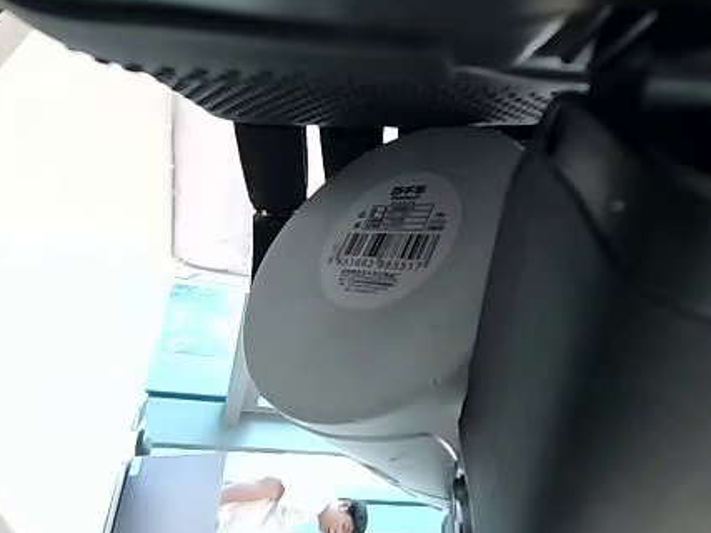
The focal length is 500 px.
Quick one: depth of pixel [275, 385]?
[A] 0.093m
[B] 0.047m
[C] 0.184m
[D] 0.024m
[A] 0.093m
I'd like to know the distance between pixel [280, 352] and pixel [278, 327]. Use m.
0.006m
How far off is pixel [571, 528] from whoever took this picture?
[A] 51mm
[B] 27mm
[A] 51mm
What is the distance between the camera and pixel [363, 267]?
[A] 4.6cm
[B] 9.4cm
[B] 9.4cm
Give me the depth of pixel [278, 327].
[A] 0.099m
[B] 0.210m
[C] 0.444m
[A] 0.099m
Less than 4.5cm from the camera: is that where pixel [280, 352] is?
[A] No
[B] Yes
[A] No
